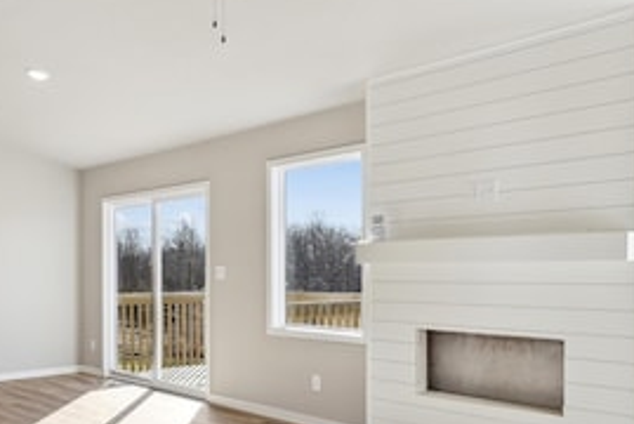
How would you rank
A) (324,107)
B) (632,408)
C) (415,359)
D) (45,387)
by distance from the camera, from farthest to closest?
(45,387) > (324,107) > (415,359) > (632,408)

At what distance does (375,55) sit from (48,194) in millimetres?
4604

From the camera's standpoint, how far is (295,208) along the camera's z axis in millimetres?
5815

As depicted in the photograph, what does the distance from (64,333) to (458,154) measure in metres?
5.18

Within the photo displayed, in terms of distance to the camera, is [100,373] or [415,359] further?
[100,373]

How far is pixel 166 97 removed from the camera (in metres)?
5.46

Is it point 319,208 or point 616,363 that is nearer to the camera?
point 616,363

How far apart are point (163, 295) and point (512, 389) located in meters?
3.84

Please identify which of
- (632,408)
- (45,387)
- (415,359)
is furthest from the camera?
(45,387)

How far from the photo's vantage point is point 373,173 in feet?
15.9

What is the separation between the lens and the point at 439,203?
4.51 metres

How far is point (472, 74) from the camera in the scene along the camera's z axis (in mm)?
4428

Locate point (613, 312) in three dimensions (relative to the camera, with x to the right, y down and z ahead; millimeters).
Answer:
(1474, 540, 3872)

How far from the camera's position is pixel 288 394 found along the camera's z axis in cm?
554

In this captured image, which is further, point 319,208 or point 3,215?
point 3,215

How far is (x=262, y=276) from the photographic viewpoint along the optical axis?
583cm

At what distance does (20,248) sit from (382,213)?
177 inches

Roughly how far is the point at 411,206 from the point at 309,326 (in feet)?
4.94

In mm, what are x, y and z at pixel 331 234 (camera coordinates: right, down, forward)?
(74, 195, 5560)

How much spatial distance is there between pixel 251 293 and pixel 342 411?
1331mm

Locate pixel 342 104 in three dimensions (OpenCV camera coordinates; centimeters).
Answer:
(15, -79, 537)

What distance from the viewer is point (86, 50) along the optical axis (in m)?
4.75

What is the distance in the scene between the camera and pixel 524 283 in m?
4.15
